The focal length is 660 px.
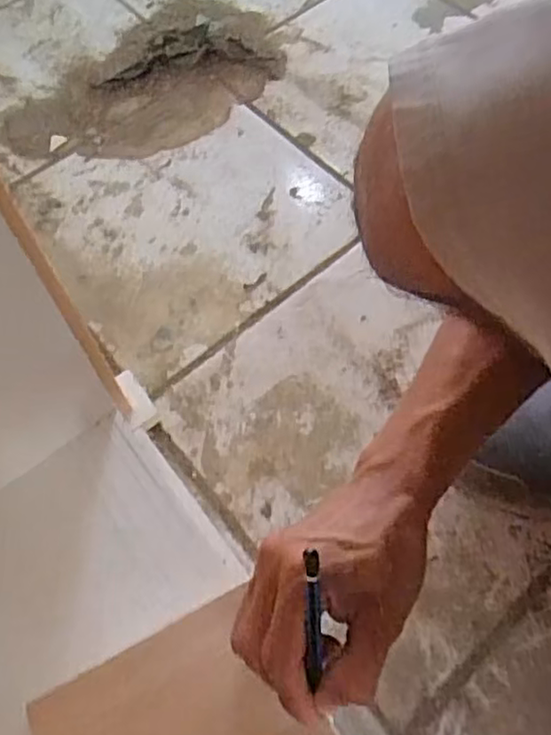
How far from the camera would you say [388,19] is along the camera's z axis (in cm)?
76.3

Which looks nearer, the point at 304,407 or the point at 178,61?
the point at 304,407

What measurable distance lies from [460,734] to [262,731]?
159 millimetres

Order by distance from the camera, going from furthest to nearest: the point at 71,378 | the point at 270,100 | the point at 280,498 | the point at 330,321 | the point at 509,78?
the point at 270,100, the point at 330,321, the point at 280,498, the point at 71,378, the point at 509,78

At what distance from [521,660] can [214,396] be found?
0.944 ft

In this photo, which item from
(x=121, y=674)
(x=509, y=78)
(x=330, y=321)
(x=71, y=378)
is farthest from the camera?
(x=330, y=321)

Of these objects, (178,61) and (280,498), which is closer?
(280,498)

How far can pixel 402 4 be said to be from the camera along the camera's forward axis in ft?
2.534

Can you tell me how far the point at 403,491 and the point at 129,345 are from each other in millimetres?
308

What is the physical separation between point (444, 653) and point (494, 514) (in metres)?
0.105

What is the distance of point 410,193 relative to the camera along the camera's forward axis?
197 mm

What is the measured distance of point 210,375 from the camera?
0.587m

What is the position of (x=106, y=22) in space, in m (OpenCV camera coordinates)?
(-0.217, -0.440, 0.773)

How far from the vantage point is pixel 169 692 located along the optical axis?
411mm

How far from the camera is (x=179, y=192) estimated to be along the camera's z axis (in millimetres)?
666

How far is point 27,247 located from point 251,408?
293mm

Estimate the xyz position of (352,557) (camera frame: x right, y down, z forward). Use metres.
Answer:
(0.038, 0.093, 0.366)

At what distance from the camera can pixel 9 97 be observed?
71.7 centimetres

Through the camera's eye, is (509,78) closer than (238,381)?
Yes

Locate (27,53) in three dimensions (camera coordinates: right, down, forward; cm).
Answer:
(-31.2, -39.4, 76.0)

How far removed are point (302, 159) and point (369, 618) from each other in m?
0.463

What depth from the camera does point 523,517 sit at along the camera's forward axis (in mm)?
545

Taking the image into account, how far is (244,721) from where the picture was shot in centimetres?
41.0
